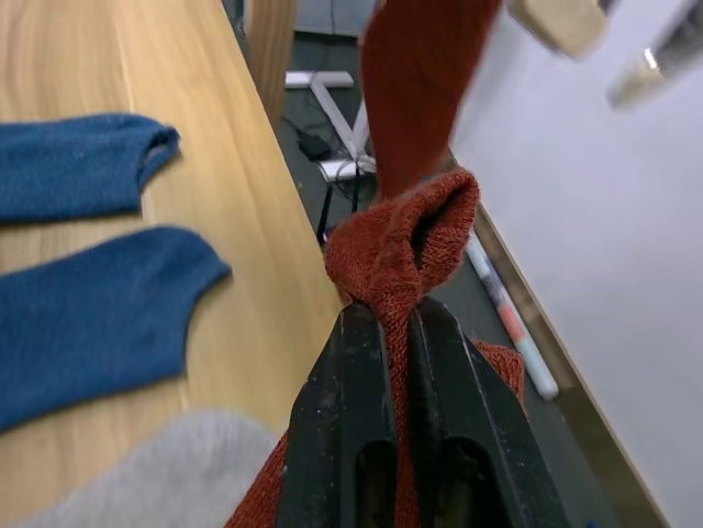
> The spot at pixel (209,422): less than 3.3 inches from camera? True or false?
False.
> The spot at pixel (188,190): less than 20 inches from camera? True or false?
True.
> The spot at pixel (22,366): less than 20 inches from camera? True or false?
True.
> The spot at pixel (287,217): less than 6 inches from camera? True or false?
False.
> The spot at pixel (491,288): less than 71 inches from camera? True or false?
True.
